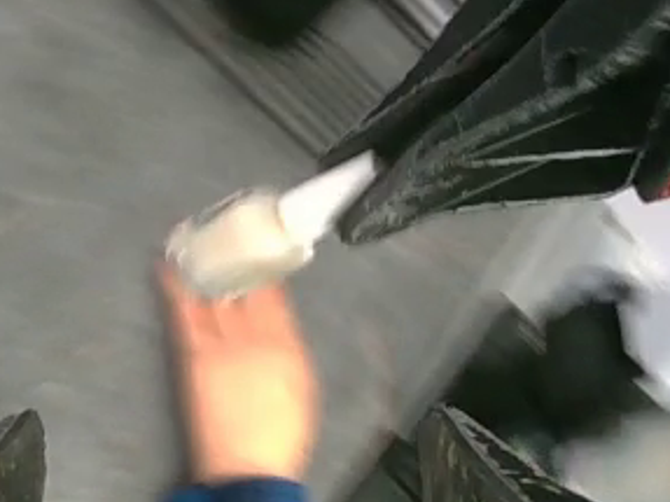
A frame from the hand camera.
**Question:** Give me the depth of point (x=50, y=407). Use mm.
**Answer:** 453 millimeters

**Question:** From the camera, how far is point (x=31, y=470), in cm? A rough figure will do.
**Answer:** 14 centimeters

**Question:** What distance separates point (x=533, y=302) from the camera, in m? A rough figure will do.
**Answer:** 0.76 meters

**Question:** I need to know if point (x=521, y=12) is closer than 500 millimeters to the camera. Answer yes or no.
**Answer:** yes

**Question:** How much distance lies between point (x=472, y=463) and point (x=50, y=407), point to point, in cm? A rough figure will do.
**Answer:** 37 centimeters

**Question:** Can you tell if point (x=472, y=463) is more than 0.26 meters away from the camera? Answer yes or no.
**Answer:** no

